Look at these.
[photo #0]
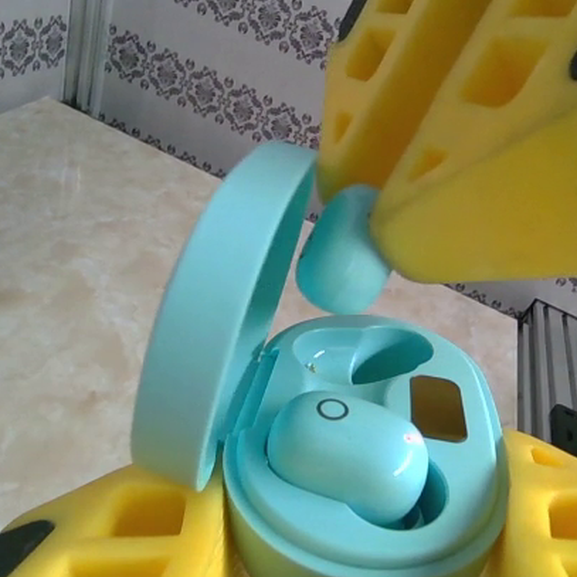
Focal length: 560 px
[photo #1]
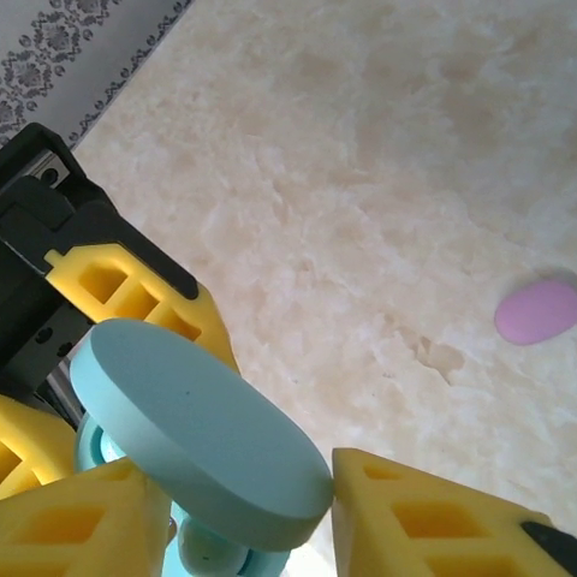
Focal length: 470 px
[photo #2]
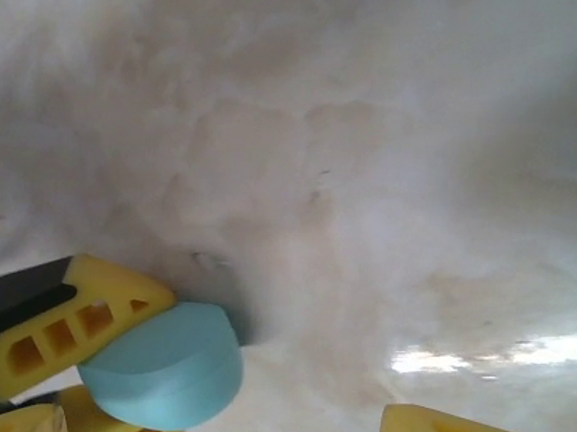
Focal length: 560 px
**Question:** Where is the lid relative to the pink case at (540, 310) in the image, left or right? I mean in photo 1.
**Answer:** Left

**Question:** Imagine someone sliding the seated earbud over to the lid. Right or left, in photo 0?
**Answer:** Left

